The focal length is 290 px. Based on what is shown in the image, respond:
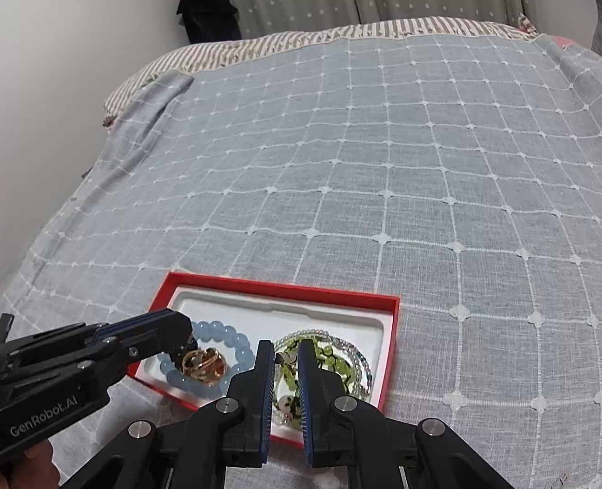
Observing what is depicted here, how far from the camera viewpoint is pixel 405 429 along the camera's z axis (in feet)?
0.208

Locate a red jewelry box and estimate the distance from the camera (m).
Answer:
[391, 334], 0.155 m

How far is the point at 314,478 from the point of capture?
13.9 centimetres

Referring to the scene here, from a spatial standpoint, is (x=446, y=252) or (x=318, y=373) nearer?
(x=318, y=373)

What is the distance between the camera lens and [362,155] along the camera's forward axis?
39.0 centimetres

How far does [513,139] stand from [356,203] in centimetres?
31.3

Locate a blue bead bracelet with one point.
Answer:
(228, 334)

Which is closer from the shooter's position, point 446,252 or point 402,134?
point 446,252

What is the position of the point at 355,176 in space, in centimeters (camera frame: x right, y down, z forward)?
(7.0, -8.7, 35.2)

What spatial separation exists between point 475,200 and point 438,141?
5.84 inches

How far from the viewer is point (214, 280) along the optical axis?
0.205 metres

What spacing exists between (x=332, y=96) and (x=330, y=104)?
1.16 inches

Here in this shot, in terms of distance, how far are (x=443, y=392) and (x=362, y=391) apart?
0.221 feet

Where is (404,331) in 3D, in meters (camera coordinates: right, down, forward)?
(0.079, 0.063, 0.198)

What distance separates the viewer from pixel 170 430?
61 millimetres

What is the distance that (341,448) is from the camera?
60 mm

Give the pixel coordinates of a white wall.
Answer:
(17, 102)

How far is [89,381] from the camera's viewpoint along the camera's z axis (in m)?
0.080

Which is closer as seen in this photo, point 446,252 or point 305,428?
point 305,428

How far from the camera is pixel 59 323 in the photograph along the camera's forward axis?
0.300m

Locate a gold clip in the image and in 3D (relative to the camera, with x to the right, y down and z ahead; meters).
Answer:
(203,364), at (-0.063, 0.077, 0.166)
